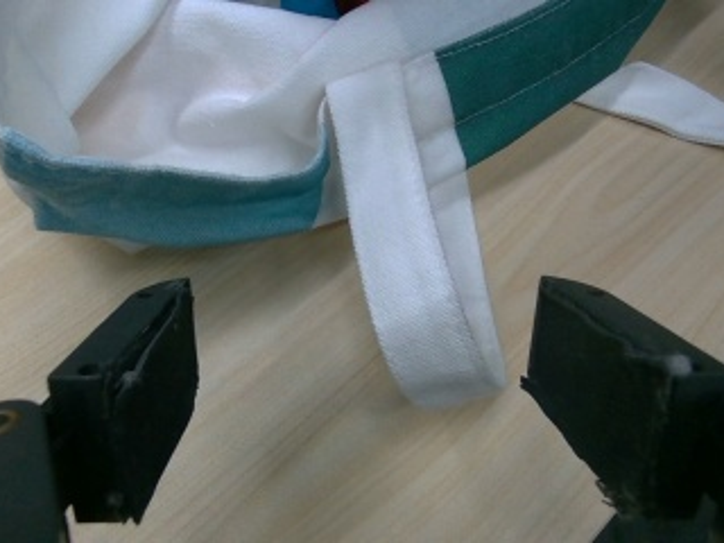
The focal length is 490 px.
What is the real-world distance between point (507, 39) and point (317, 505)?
0.153 meters

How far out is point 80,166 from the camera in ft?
0.344

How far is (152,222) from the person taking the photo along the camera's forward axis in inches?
5.14

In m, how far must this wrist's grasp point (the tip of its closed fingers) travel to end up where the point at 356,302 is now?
0.058

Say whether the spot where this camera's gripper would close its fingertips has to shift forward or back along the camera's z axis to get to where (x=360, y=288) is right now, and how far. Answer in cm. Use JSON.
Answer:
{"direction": "forward", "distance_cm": 6.0}

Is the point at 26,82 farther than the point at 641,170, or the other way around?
the point at 641,170

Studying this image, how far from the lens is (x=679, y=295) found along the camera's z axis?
18.2 centimetres

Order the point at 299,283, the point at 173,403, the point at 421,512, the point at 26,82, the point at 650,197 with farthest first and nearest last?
the point at 650,197, the point at 299,283, the point at 421,512, the point at 26,82, the point at 173,403

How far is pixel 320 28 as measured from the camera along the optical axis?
0.501 ft

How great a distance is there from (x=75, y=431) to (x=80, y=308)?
115mm

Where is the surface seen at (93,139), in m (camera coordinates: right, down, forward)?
(-0.094, -0.046, 0.164)

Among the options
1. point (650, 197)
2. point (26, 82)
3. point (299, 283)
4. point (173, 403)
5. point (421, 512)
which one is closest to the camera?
point (173, 403)

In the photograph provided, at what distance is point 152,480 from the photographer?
7.6cm

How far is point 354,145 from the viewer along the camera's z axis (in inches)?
5.57

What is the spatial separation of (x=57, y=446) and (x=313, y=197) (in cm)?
10.3

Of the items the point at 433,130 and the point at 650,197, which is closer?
the point at 433,130

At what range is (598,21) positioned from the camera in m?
0.168

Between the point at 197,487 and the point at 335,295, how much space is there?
75 mm

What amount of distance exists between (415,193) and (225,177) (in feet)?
0.166

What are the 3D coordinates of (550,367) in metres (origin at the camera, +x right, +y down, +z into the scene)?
(0.034, 0.017, 0.091)

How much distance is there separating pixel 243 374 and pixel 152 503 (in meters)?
0.046

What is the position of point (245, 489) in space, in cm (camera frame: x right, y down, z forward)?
(-3.5, 6.6, 14.6)

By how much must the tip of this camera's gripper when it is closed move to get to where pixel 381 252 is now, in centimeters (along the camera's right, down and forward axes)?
(0.4, -1.3, 1.9)

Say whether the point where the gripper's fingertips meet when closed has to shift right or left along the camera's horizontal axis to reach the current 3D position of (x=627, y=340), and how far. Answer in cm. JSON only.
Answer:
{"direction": "right", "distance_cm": 3.7}

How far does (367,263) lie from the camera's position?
0.436 feet

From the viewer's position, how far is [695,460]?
70 millimetres
